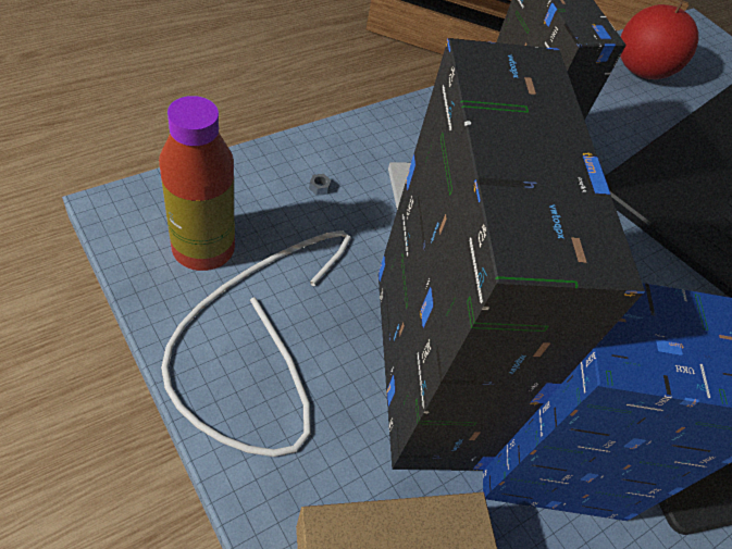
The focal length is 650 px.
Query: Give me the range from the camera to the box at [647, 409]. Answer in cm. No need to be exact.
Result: 29 cm.
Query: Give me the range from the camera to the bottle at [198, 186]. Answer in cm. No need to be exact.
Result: 41 cm.
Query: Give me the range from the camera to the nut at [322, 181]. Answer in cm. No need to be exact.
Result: 55 cm.
